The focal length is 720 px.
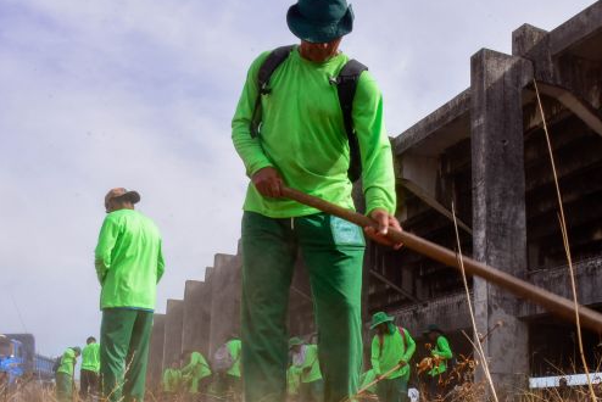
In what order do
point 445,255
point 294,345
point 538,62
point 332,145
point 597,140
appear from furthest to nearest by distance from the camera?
point 294,345 → point 597,140 → point 538,62 → point 332,145 → point 445,255

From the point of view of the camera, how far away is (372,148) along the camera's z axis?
3127 mm

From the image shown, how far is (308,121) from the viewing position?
3165mm

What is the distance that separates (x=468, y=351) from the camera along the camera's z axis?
1388cm

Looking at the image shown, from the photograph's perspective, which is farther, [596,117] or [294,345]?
[294,345]

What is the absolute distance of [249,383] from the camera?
2.98 m

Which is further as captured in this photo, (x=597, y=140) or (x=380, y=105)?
(x=597, y=140)

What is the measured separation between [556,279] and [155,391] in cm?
432

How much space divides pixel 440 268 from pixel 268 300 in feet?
45.6

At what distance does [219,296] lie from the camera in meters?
20.1

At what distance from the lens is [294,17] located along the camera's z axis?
3183 mm

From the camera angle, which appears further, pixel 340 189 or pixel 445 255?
pixel 340 189

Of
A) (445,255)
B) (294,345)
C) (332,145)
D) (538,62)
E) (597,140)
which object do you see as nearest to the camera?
(445,255)

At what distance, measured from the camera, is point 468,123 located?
10927 mm

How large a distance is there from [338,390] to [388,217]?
0.74 meters

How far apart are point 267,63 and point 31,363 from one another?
25161 millimetres

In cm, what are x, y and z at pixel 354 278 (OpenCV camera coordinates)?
(23, 33, 307)

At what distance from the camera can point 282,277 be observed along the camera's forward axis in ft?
10.2

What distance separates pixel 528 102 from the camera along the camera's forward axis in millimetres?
9737

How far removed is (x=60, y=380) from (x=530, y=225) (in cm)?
989

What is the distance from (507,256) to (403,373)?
6.18 feet

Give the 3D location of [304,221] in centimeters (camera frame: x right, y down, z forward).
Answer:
(1, 9, 310)

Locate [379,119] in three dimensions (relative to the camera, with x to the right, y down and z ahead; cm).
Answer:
(35, -35, 316)
